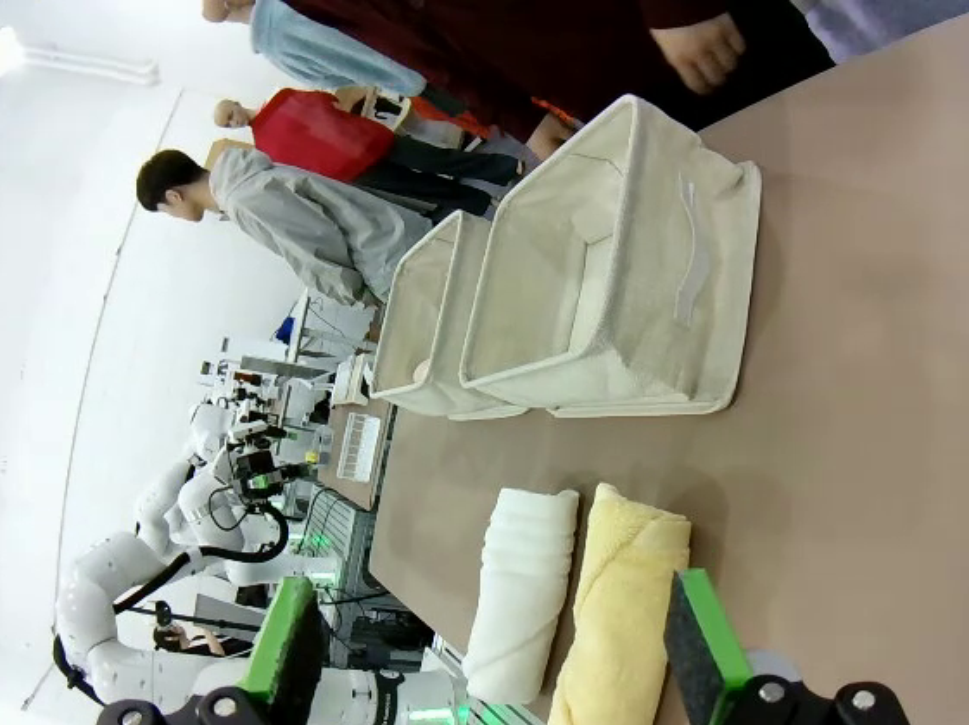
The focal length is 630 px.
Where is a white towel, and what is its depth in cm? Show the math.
Location: (524, 587)
Edges: (479, 588), (564, 602)
Span in the image = sqrt((564 - 479)^2 + (602 - 588)^2) = 86 px
Actual span ≈ 8.2 cm
Distance from the camera = focal length * actual span / span in the image = 630 * 8.2 / 86 = 60.1 cm
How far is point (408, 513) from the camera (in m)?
1.060
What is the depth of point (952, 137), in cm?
30.2
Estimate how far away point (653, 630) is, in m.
0.425
